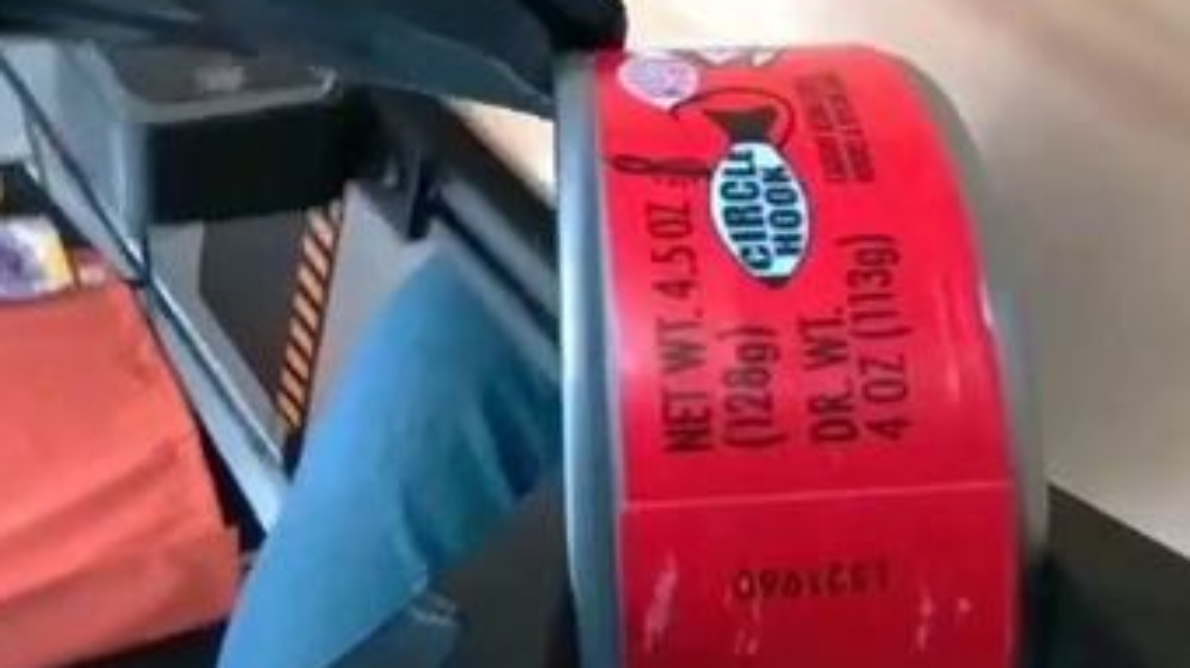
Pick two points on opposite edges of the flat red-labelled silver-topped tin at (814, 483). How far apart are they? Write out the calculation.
True span ≈ 3.2 cm
Opposite edges: (567, 497), (1038, 472)
Apparent span = √((1038 − 567)² + (497 − 472)²) = 472 px
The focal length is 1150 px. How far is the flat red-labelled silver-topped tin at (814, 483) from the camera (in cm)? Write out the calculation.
Depth = focal length × true span ÷ apparent span = 1150 × 3.2 ÷ 472 = 7.8 cm
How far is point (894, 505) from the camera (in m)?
0.08
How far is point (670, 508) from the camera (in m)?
0.07
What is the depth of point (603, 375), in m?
0.08
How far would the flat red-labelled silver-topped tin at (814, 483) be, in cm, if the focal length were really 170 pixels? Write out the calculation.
Depth = focal length × true span ÷ apparent span = 170 × 3.2 ÷ 472 = 1.2 cm
